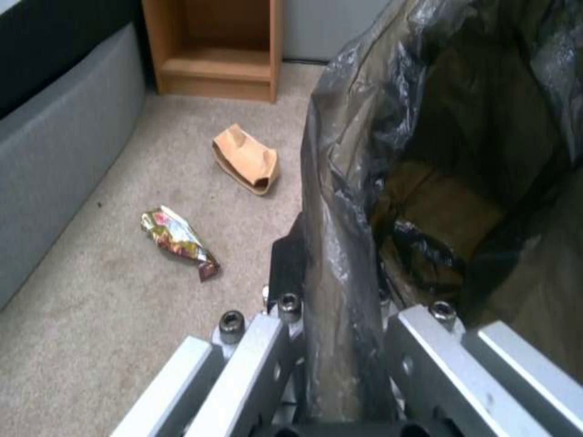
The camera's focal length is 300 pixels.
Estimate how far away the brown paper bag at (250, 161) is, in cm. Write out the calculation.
Physical span ~ 18.3 cm
Endpoints: (216, 137), (275, 179)
Apparent span = sqrt((275 - 216)**2 + (179 - 137)**2) = 72 px
Distance from the camera = focal length * physical span / apparent span = 300 * 18.3 / 72 = 76.2 cm
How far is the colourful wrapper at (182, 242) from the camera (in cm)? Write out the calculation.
Physical span ~ 18.6 cm
Endpoints: (147, 212), (217, 272)
Apparent span = sqrt((217 - 147)**2 + (272 - 212)**2) = 92 px
Distance from the camera = focal length * physical span / apparent span = 300 * 18.6 / 92 = 60.7 cm
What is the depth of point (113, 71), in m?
0.734
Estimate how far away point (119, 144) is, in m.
0.775
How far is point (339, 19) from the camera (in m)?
1.141
